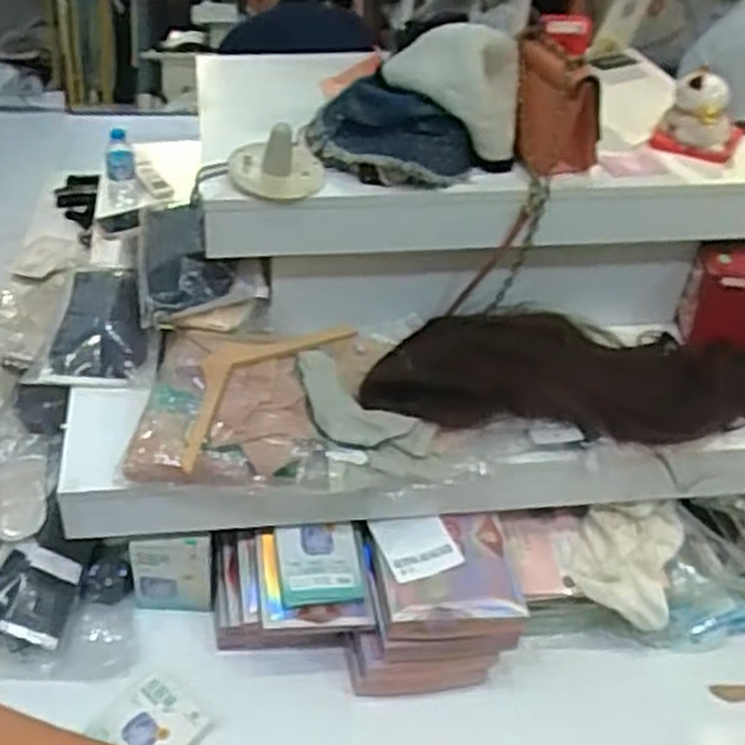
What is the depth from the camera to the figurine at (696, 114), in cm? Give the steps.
Edges: (699, 69), (698, 148)
Actual size parallel to the image plane: about 10.6 cm
Size in pixels = sqrt((699 - 698)^2 + (148 - 69)^2) = 79 px
Focal length: about 850 px
Depth = focal length * actual size / size in pixels = 850 * 10.6 / 79 = 114.1 cm
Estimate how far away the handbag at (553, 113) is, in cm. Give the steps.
Edges: (545, 34), (540, 176)
Actual size parallel to the image plane: about 18.5 cm
Size in pixels = sqrt((545 - 540)^2 + (176 - 34)^2) = 142 px
Depth = focal length * actual size / size in pixels = 850 * 18.5 / 142 = 110.7 cm
